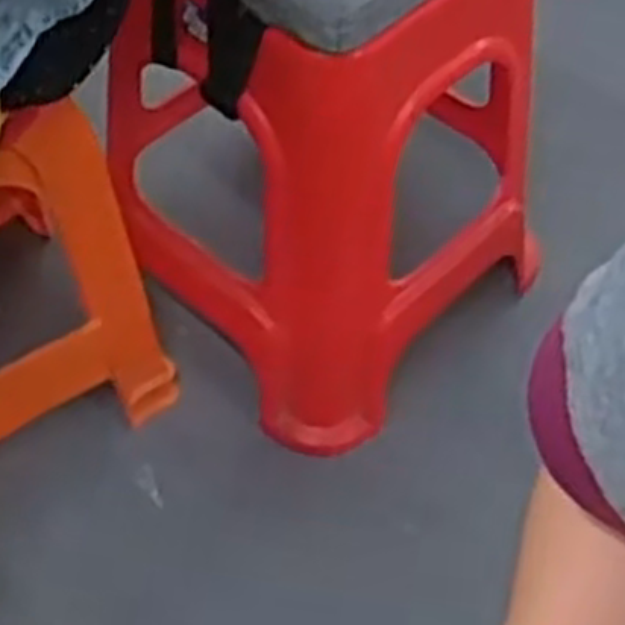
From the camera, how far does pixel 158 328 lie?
49.68 inches

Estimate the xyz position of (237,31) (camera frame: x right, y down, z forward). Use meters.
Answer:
(-0.061, -0.227, 0.962)

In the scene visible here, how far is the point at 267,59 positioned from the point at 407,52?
0.115 meters

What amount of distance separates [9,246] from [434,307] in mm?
497

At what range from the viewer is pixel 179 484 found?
122.1cm

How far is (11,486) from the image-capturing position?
1188 millimetres

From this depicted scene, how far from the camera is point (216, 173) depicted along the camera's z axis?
1.498 metres

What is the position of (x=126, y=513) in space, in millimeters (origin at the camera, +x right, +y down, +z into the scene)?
(-180, 192, 1209)

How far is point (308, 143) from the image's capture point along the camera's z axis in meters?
1.031

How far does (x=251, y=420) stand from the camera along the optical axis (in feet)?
4.075

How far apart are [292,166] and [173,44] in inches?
5.92

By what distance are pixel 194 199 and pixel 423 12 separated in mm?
600

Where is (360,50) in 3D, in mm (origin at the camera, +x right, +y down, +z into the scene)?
(38, -206, 942)

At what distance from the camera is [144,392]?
1235 mm

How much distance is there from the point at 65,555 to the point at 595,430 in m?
0.902

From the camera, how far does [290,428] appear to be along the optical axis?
48.76 inches

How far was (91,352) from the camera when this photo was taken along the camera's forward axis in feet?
3.723
